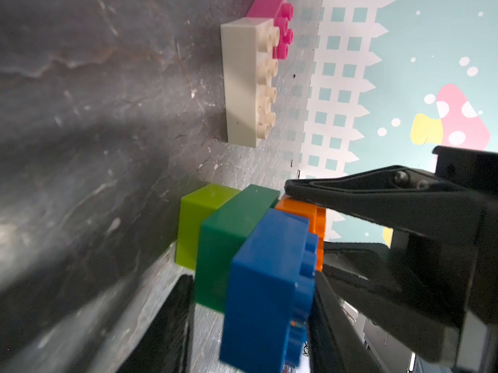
Input: how far left right up down to get on the lime brick at pixel [201, 202]
Report lengths in millimetres. Digits only. Positive means right and down.
Output: -21, -19
Input: Which way and how far, on each of its three axes, should the hand travel to reach the blue brick at pixel [273, 263] (millimetres)? Digits only. Positive means right and down and forward.
Output: 9, -19, -4
Input: Looking through the gripper camera, what's the vertical distance between the gripper's aim line and the orange brick at pixel [306, 210] (millimetres)? Digits only. Count down as positive.
Output: -1
Input: Report the distance the orange brick at pixel [306, 210] lies ahead of the fingertips along the gripper's heading. Report lengths in millimetres. Digits only.
Output: 45
Input: distance left right from fingers to the orange brick at pixel [306, 210] (millimetres)? Digits only. Use signs: + is right.
Output: 33
Input: Would the lime brick at pixel [201, 202] remain out ahead of the end effector after it moves 38 millimetres forward?
Output: No.
